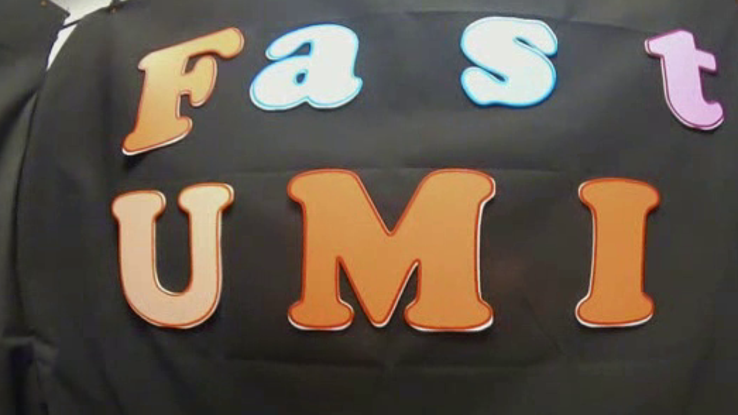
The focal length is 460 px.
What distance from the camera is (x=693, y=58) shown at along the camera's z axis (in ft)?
2.689

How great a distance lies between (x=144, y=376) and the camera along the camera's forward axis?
91.6 cm

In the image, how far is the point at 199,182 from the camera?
3.104ft

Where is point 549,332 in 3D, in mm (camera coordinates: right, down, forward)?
(330, 261, 762)

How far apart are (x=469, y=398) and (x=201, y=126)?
875 millimetres

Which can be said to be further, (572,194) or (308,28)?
(308,28)

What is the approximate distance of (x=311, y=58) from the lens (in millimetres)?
960

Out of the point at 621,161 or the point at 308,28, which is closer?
the point at 621,161

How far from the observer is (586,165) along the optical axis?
808mm

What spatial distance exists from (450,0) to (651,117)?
0.533 m

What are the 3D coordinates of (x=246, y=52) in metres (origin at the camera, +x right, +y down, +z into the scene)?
(-0.307, -0.425, 0.993)

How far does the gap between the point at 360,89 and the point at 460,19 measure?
29.0cm

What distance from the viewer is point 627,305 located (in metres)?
0.741

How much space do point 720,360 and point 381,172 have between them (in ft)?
2.728

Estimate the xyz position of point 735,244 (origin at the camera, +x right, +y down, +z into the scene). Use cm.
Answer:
(75.5, 5.5, 72.3)

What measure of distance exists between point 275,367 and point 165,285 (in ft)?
1.067

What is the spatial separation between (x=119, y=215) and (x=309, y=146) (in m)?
0.512

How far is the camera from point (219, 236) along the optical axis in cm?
91.0

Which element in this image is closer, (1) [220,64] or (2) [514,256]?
(2) [514,256]

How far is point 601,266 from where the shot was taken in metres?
0.765

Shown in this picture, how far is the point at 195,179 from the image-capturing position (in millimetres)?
950
